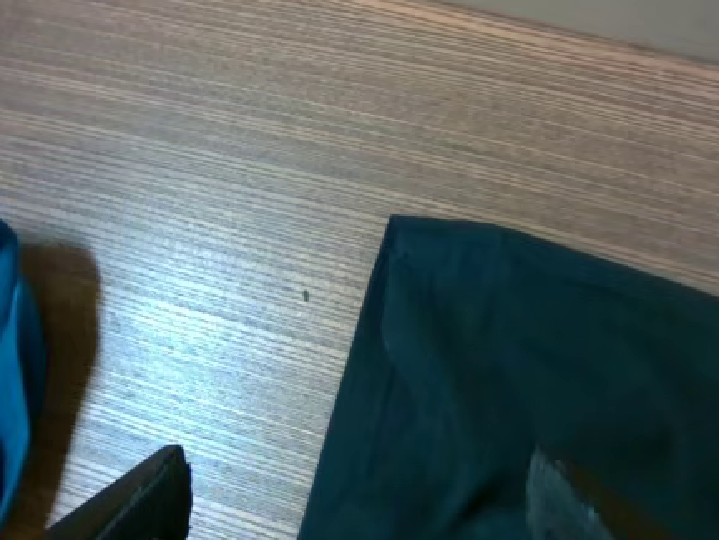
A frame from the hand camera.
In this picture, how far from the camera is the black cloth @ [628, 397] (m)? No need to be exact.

Somewhere near 0.20 meters.

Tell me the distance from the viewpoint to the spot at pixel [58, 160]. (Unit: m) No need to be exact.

The spot at pixel [58, 160] sits about 0.26 meters away.

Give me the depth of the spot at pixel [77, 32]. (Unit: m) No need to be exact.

Looks like 0.28 meters.

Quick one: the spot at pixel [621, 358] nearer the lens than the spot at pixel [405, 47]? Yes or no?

Yes.

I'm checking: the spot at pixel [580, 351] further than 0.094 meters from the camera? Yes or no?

Yes.

